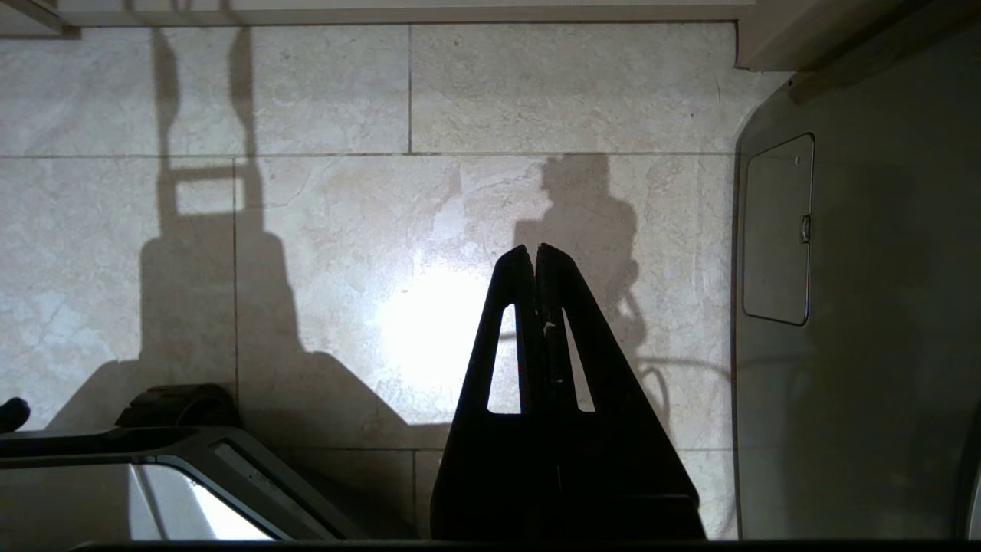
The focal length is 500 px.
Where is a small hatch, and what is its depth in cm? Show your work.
Location: (777, 230)
Endpoints: (773, 319), (779, 144)
Apparent size = sqrt((779 - 773)**2 + (319 - 144)**2) = 175 px
Physical size ~ 16.4 cm
Distance = focal length * physical size / apparent size = 500 * 16.4 / 175 = 46.9 cm
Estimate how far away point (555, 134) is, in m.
0.549
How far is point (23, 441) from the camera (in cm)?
34.3
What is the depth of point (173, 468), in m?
0.310
